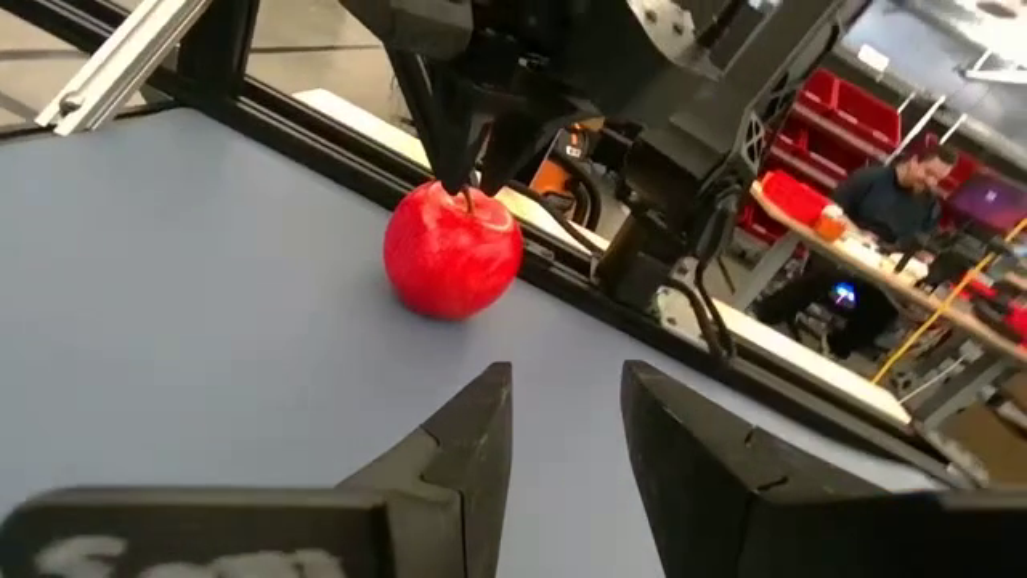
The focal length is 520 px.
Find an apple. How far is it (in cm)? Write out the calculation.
Pixel: (453, 251)
Edges: (384, 238), (520, 267)
Apparent span = sqrt((520 - 384)^2 + (267 - 238)^2) = 139 px
Real span ≈ 8.0 cm
Distance from the camera = focal length * real span / apparent span = 520 * 8.0 / 139 = 29.9 cm
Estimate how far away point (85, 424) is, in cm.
17.4
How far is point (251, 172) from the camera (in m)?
0.353
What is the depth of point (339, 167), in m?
0.393
